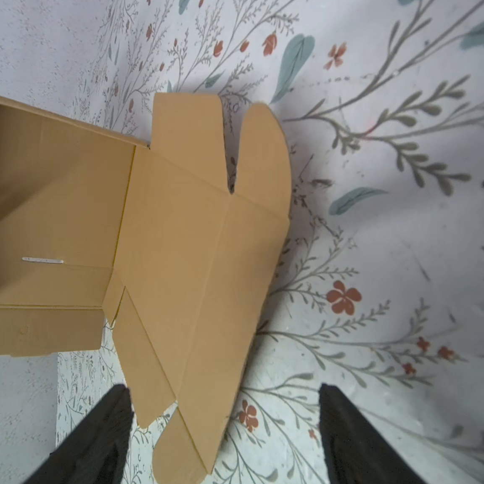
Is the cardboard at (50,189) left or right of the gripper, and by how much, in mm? From here, 179 mm left.
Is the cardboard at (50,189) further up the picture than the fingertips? Yes.
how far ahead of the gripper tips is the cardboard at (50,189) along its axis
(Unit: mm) Around 213 mm to go.
